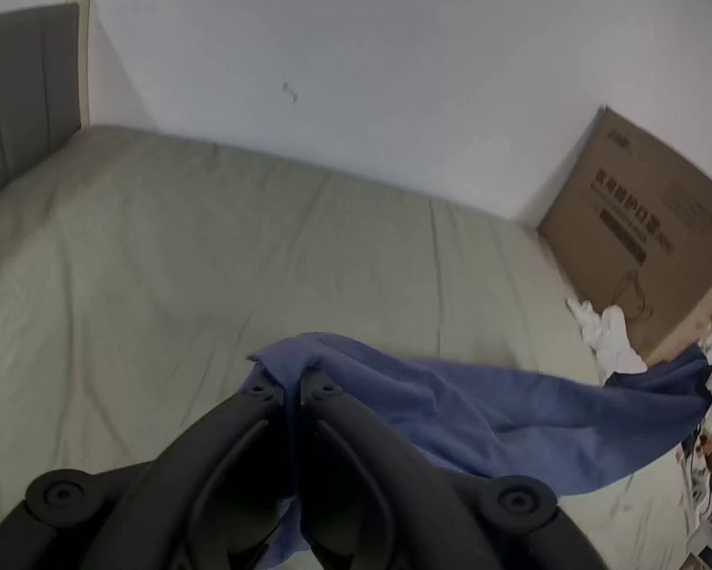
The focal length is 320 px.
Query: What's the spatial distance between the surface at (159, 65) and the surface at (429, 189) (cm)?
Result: 83 cm
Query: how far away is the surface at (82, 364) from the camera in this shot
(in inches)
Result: 10 in
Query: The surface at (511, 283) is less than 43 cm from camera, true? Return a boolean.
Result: false
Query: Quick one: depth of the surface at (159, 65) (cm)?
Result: 56 cm
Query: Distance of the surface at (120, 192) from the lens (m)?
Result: 0.46 m
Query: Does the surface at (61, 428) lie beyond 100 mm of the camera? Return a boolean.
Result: true
